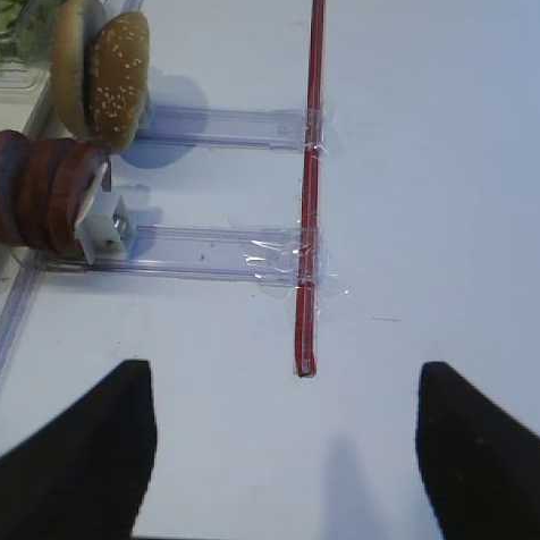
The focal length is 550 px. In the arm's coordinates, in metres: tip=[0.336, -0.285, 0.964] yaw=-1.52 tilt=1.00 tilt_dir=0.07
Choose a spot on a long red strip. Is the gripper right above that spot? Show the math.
Long red strip: at (312, 166)
Where the gripper would land: (292, 533)
Gap right in the image ≈ 0.015 m
Gap up in the image ≈ 0.233 m
Image right, in the arm's axes = (cos(yaw), sin(yaw)) = (cos(-1.52), sin(-1.52)) = (0.051, -0.999)
Image up, in the arm's axes = (-sin(yaw), cos(yaw)) = (0.999, 0.051)
Move = gap right × image right + gap up × image up = 0.015 × (0.051, -0.999) + 0.233 × (0.999, 0.051) = (0.234, -0.003) m
New position = tip + move = (0.336, -0.285) + (0.234, -0.003) = (0.570, -0.288) m
Distance to move = √(0.234² + (-0.003)²) = 0.234 m
Lined up (within 0.02 m)? 0.234 ≥ 0.02, so no
